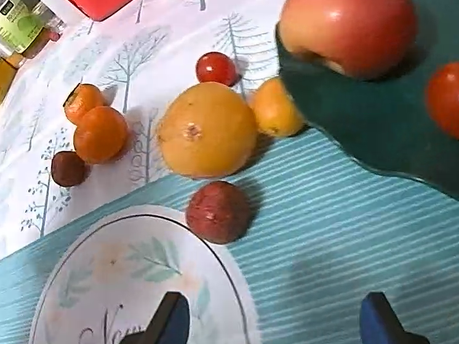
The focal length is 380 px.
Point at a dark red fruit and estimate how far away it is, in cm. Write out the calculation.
Position in the image: (218, 211)
Edges: (190, 199), (249, 225)
Span in the image = √((249 − 190)² + (225 − 199)²) = 64 px
True span ≈ 3.2 cm
Depth = focal length × true span / span in the image = 380 × 3.2 / 64 = 19.0 cm
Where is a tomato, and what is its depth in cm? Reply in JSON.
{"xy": [216, 68], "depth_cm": 23.7}
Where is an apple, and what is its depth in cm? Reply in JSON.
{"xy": [350, 19], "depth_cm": 14.8}
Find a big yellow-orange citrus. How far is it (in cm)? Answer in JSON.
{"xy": [207, 131], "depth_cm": 18.0}
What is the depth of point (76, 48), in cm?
44.1
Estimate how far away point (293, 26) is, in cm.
16.7
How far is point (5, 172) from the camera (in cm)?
38.0
